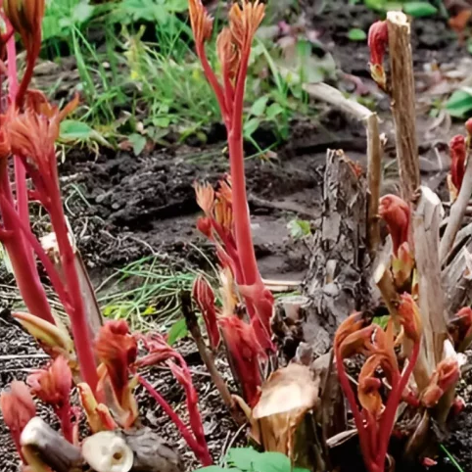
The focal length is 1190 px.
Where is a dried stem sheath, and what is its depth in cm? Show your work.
Position in the image: (403, 102)
Edge pixels: (398, 12), (409, 200)
Span in the image = √((409 - 398)² + (200 - 12)²) = 188 px
Actual span ≈ 9.3 cm
Depth = focal length × actual span / span in the image = 1190 × 9.3 / 188 = 58.9 cm
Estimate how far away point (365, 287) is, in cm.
61.4
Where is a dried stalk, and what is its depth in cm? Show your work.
Position in the image: (428, 282)
Edge pixels: (426, 188), (426, 386)
Span in the image = 386 - 188 = 198 px
Actual span ≈ 9.5 cm
Depth = focal length × actual span / span in the image = 1190 × 9.5 / 198 = 57.1 cm
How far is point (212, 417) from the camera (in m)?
0.656
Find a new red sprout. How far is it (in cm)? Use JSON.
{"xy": [369, 386], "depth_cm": 50.4}
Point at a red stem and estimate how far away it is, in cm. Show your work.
Position in the image: (193, 408)
Edge pixels: (178, 353), (209, 465)
Span in the image = √((209 - 178)² + (465 - 353)²) = 116 px
Actual span ≈ 5.4 cm
Depth = focal length × actual span / span in the image = 1190 × 5.4 / 116 = 55.4 cm
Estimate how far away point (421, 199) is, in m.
0.592
